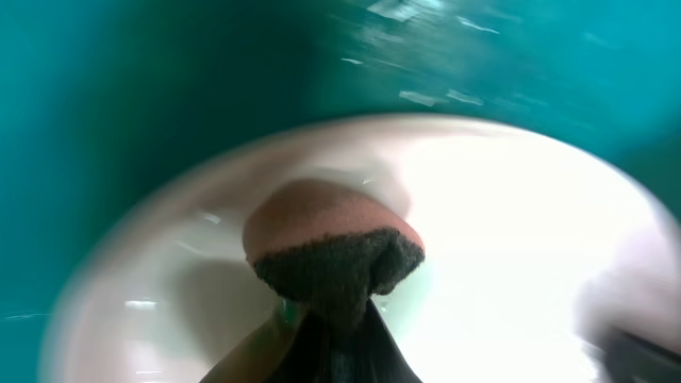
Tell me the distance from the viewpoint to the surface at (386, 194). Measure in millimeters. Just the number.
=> 100
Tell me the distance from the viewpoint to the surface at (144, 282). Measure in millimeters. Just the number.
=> 104
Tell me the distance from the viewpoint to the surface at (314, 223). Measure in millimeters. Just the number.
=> 91
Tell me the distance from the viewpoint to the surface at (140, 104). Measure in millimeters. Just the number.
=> 84
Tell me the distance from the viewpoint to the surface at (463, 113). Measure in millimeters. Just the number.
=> 94
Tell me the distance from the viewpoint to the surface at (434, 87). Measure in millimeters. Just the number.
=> 91
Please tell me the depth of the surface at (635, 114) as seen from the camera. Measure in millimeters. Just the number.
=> 101
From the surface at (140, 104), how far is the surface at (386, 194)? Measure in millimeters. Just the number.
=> 68
